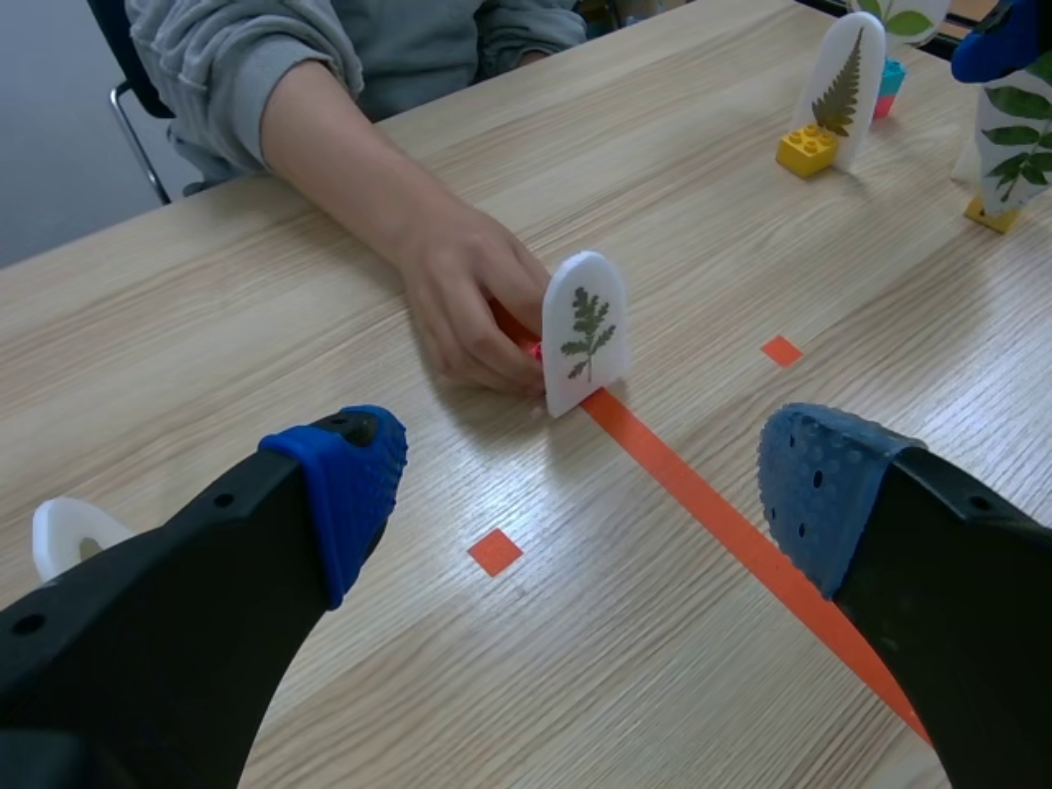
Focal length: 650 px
Query: Could a parallel gripper set to 3 centimeters close around the yellow brick @ 806,148? Reply YES or NO.
Result: NO.
Query: In this picture, how far from the camera is the yellow block @ 1003,222? Use cm. Number only.
Result: 46.1
Query: Estimate how far from the lens the yellow brick @ 806,148 is. Use cm. Number only.
Result: 49.7
